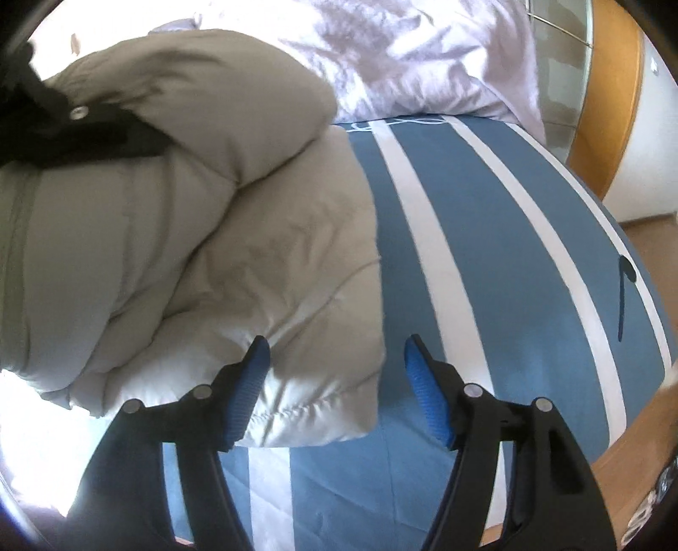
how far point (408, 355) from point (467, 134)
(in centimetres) approx. 36.6 cm
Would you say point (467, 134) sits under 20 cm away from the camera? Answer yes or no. no
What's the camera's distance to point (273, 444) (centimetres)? approx. 11.2 cm
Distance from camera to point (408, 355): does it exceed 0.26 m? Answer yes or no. no
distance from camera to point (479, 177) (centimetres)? approx. 25.5 cm
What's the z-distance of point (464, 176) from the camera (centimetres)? approx. 26.0 cm
